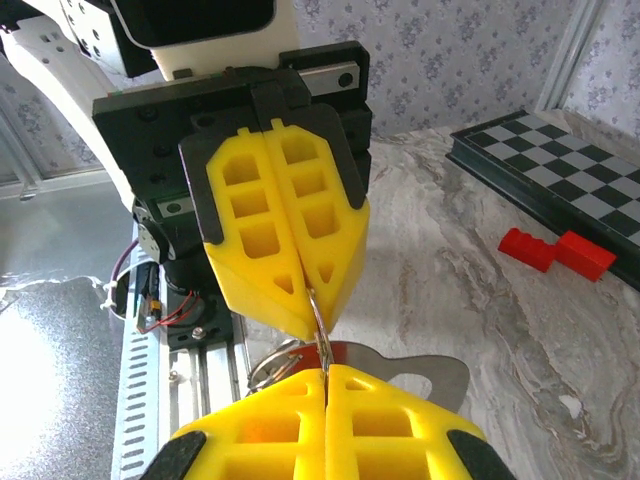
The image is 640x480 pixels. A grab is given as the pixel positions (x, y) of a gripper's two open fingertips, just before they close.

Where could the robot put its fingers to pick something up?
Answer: [[555, 236], [558, 274]]

